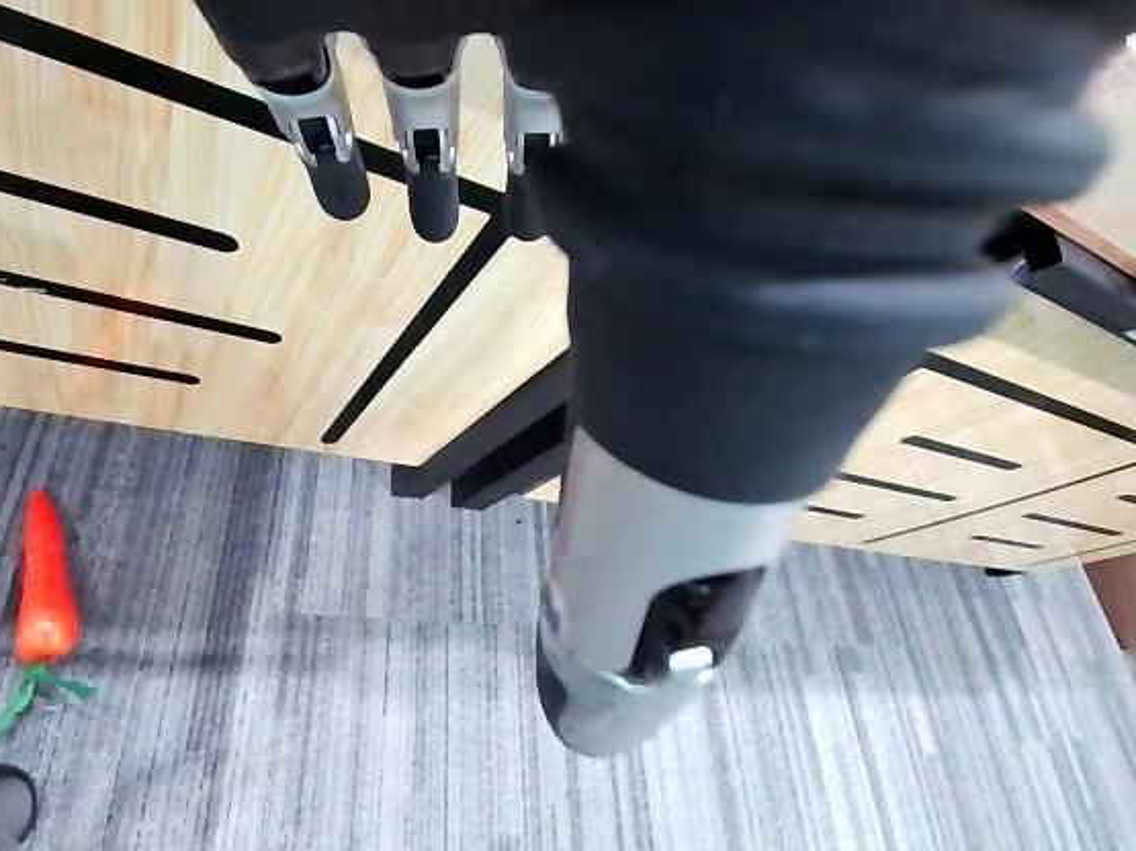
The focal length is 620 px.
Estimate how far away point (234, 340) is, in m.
0.437
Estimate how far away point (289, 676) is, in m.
0.623
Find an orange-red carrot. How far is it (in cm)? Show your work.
Location: (46, 614)
Endpoints: (47, 498), (47, 661)
Apparent size = 661 − 498 = 163 px
Real size ≈ 14.7 cm
Depth = focal length × real size ÷ apparent size = 620 × 14.7 ÷ 163 = 55.9 cm
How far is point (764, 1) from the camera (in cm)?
4.6
